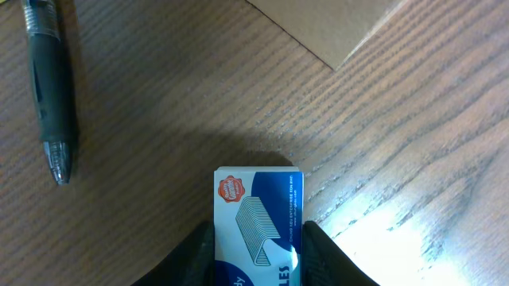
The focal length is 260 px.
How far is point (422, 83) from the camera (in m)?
0.10
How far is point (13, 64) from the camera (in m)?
0.11
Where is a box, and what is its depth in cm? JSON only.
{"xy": [257, 191], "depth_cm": 8.3}
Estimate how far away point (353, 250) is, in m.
0.10
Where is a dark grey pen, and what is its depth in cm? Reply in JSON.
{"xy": [48, 62], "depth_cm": 9.8}
